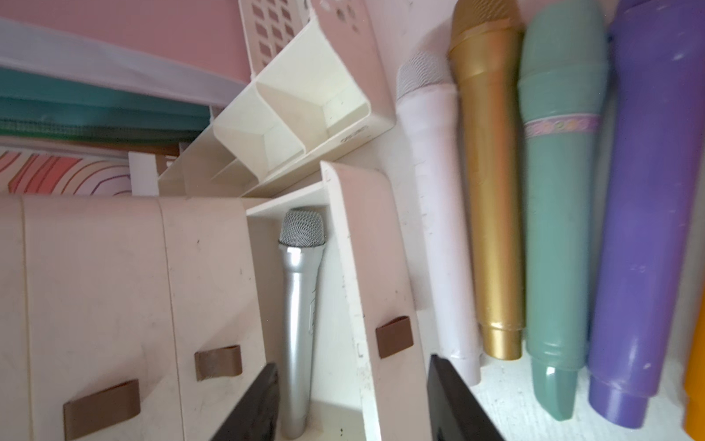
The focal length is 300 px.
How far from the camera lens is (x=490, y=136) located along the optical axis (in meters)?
0.20

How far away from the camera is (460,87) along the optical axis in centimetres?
20.9

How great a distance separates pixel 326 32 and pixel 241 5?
115 mm

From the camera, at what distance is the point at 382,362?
0.754 ft

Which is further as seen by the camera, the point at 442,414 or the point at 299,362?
the point at 299,362

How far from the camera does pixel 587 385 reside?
199mm

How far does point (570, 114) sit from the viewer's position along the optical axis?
165 millimetres

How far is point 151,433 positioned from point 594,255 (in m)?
0.31

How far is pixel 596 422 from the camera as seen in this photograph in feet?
0.64

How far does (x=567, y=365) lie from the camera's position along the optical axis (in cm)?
18.4

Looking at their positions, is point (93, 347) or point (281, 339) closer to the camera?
point (93, 347)

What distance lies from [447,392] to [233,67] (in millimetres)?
292

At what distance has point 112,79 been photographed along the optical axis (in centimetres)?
25.6

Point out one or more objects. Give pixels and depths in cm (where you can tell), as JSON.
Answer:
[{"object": "open drawer", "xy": [369, 266]}, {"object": "silver microphone", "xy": [300, 311], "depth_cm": 32.5}]

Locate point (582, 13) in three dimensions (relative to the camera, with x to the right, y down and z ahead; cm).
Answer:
(13.0, -10.9, 16.3)

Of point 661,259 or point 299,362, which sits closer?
point 661,259

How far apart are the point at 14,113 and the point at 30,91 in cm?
2.7

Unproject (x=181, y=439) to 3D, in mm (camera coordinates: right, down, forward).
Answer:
(-126, 149, 223)
